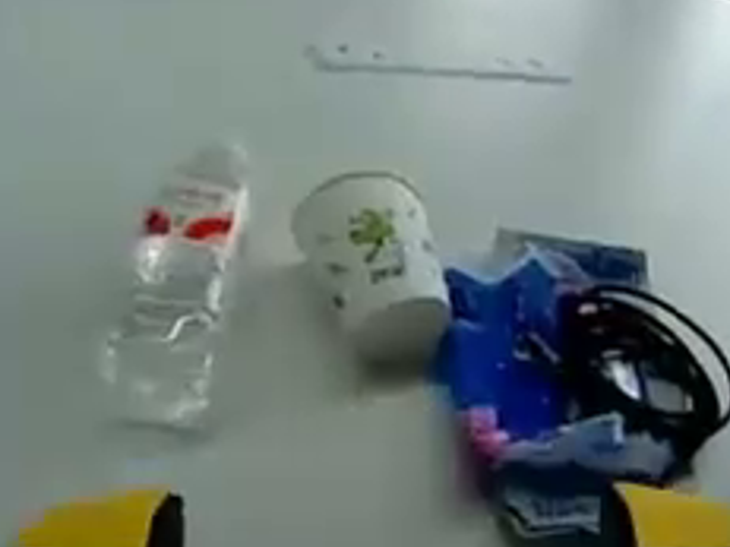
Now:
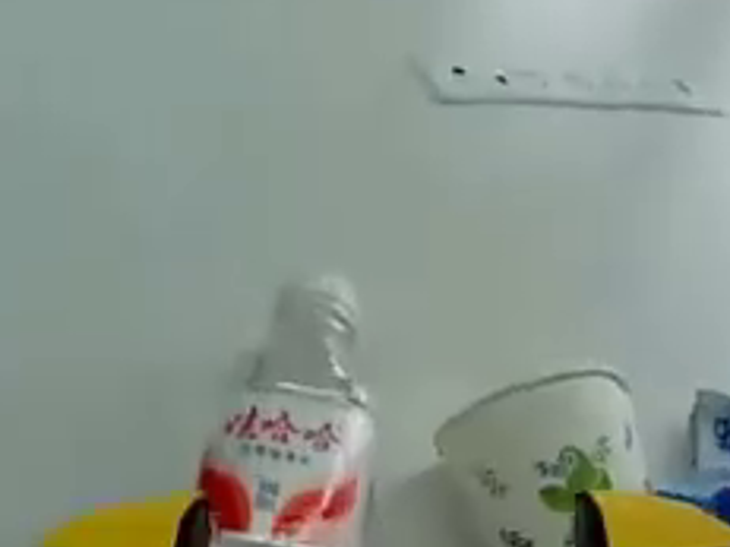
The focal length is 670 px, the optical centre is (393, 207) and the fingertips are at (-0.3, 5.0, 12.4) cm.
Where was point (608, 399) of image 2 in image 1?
[396, 191]
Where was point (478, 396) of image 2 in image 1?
[314, 188]
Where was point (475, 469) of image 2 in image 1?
[316, 238]
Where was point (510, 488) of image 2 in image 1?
[334, 238]
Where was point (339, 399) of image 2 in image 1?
[229, 186]
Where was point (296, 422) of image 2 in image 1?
[200, 190]
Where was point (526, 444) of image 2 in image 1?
[342, 210]
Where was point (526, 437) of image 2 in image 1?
[342, 207]
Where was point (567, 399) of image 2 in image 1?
[368, 188]
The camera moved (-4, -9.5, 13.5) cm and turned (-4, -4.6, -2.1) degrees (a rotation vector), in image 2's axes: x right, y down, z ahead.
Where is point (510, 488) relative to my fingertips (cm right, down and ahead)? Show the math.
Same point in image 1: (334, 238)
Lens distortion: too large to triangulate
Depth by eye ≈ 18.9 cm
Right of the camera ≈ 3.5 cm
Down from the camera ≈ 8.5 cm
From the fingertips = (right, down, depth) - fingertips = (3.5, 8.5, 18.9) - (-0.3, 5.0, 12.4) = (3.8, 3.5, 6.5) cm
Between the fingers? no
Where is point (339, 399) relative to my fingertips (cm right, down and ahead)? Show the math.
Same point in image 1: (229, 186)
Lens distortion: small
Corrected for the turn = (229, 186) rotated by (4, 4.6, 2.1) degrees = (286, 135)
Shift in y = 135 - 399 = -264 px
Pixels from centre = 135 - 207 = -72 px
Depth = (focal length · move down - pixels from centre · move ahead) / shift = (670 · (-9.5) - (-72) · 13.5) / (-264) = (-6365 - (-972)) / (-264) = -5393 / (-264) = 20.4 cm
Right of the camera ≈ -1.7 cm
Down from the camera ≈ 6.0 cm
From the fingertips = (right, down, depth) - fingertips = (-1.7, 6.0, 20.4) - (-0.3, 5.0, 12.4) = (-1.4, 1.0, 8.0) cm
Between the fingers? no
